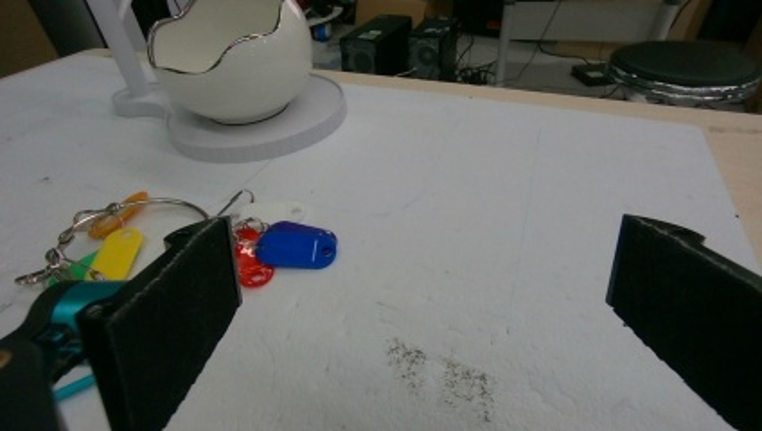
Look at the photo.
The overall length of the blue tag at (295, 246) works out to 0.05 m.
